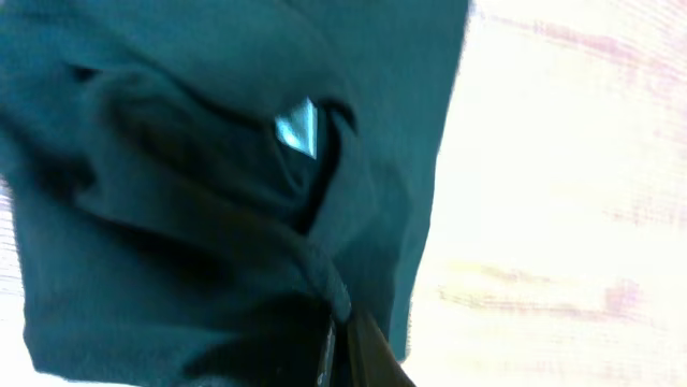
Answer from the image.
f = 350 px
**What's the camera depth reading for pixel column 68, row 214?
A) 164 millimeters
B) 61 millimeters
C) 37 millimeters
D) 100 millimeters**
A)

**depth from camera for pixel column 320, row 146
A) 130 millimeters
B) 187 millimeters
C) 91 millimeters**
B)

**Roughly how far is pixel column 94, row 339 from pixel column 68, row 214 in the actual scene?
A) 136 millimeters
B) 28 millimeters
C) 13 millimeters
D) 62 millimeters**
D)

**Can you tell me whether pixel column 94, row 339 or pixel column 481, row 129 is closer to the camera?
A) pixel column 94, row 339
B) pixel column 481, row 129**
A)

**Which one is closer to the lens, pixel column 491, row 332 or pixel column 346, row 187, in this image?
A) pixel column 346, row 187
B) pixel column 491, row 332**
A)

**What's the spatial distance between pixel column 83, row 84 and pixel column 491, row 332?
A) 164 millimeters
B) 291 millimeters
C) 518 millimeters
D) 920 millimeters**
B)

